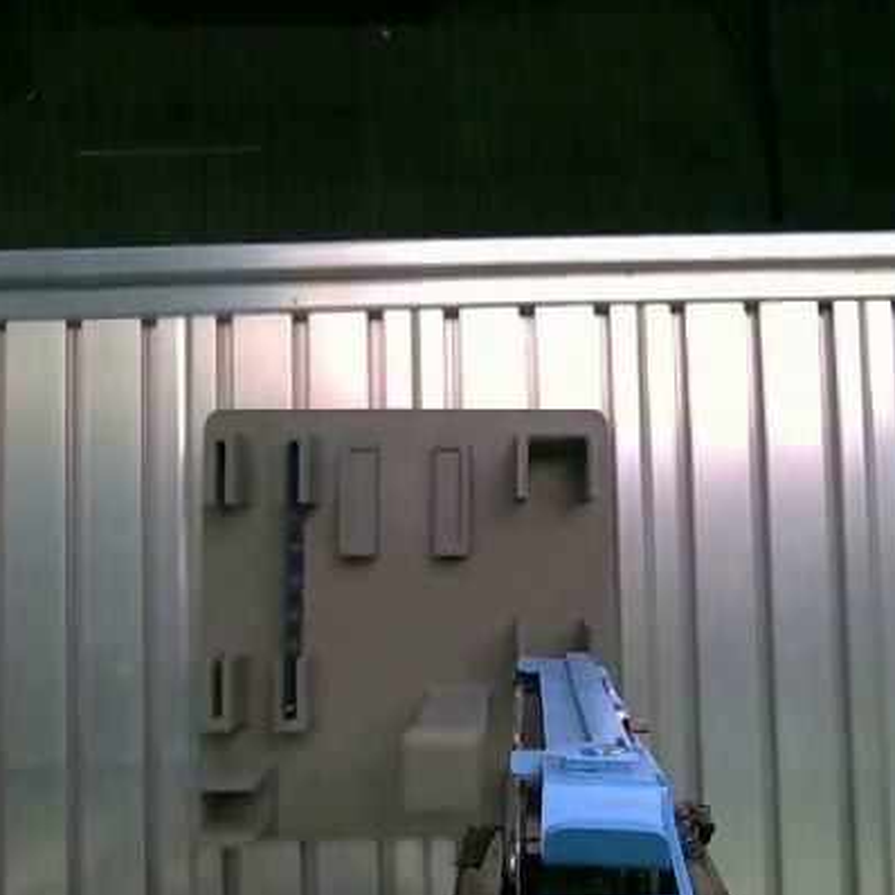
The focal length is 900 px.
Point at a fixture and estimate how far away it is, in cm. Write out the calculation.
Pixel: (408, 619)
Endpoints: (402, 410), (408, 837)
Size in the image = sqrt((408 - 402)**2 + (837 - 410)**2) = 427 px
True size ~ 21.6 cm
Depth = focal length * true size / size in the image = 900 * 21.6 / 427 = 45.5 cm
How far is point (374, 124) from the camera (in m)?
1.263
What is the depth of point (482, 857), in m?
0.140
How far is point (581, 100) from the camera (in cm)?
127.1
